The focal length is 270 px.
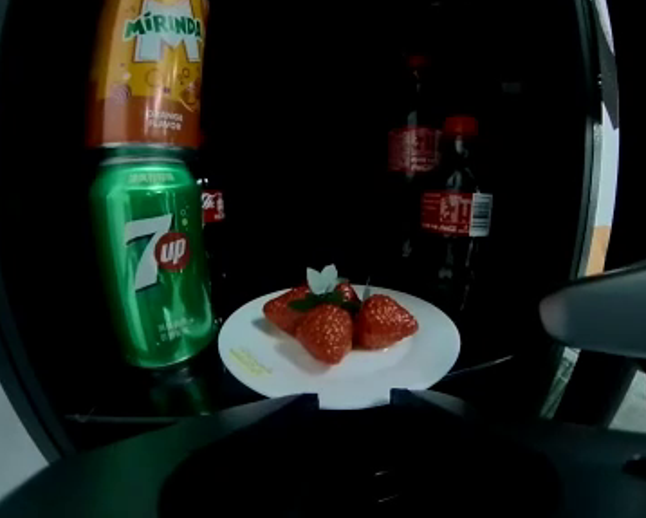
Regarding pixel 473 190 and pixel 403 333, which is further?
pixel 473 190

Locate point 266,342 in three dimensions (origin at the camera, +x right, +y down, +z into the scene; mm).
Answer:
(-32, 46, 148)

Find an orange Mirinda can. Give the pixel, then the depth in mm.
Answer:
(147, 53), 99 mm

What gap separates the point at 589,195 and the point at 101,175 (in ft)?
0.968

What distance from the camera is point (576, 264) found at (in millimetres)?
150

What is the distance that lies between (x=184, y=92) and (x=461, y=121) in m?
0.187

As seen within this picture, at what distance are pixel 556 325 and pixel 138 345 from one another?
19.6 centimetres

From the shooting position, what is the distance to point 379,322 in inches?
5.28

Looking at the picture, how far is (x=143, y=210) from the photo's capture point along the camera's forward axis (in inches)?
4.69

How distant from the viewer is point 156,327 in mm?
133

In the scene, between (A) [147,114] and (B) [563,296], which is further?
(A) [147,114]

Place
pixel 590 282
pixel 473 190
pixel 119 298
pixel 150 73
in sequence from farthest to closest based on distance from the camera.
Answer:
pixel 473 190, pixel 119 298, pixel 150 73, pixel 590 282

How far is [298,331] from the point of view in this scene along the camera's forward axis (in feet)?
0.455

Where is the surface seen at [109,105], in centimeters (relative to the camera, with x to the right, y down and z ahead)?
(-10.1, -7.0, 10.0)

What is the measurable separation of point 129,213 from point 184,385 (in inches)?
3.71

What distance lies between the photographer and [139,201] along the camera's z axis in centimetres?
11.8

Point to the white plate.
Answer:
(405,360)

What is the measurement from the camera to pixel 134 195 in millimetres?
116

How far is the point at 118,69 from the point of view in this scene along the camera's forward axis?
96mm
